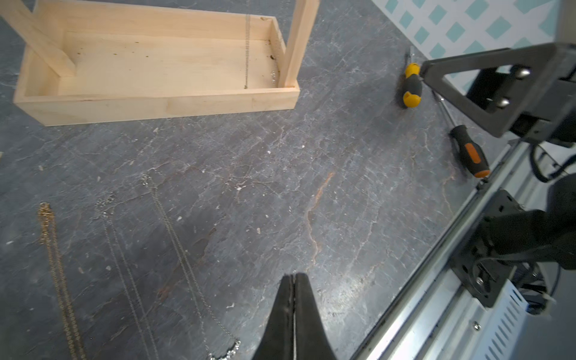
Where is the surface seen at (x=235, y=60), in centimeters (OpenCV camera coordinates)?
(-9.0, -17.5, 32.8)

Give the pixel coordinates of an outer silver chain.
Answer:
[186, 265]

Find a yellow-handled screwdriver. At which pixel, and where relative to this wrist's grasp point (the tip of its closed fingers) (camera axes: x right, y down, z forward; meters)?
(411,87), offset (0.227, -0.203, 0.283)

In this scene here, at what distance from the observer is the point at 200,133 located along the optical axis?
269 millimetres

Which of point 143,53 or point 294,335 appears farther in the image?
point 143,53

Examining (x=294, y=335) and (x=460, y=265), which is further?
(x=460, y=265)

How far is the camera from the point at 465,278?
27.6cm

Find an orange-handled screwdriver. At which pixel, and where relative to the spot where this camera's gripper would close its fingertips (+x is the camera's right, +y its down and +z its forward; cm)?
(471, 152), offset (31.6, -8.6, 25.7)

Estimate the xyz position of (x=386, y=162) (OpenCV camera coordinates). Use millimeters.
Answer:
(157, -18, 328)

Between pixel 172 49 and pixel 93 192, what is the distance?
8.61 inches

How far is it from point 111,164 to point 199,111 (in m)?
0.115

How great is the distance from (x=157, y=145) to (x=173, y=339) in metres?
0.196

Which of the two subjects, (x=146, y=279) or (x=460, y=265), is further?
(x=460, y=265)

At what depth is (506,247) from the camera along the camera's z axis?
0.927 ft

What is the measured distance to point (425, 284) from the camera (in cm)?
26.7

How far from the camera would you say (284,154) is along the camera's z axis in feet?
0.945

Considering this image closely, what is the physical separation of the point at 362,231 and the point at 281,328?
0.762 ft

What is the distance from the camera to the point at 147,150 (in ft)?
0.801

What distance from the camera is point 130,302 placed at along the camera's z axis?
18.9 centimetres

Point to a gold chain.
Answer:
(55, 246)

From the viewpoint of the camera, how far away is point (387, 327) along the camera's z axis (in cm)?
23.5
